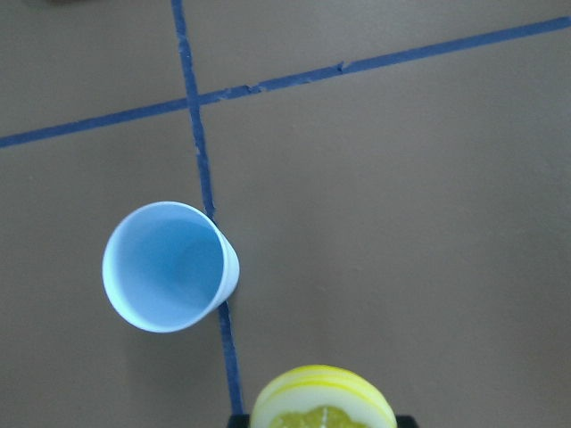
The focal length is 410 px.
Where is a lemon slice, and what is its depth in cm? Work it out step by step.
Location: (310, 396)
Edge pixels: (259, 396), (383, 396)
Size in the image = 383 - 259 = 124 px
Physical size ≈ 4.3 cm
Depth = focal length · physical size / size in the image = 410 · 4.3 / 124 = 14.2 cm
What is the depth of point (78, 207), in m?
0.35
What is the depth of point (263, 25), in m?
0.36
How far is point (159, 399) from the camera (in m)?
0.31
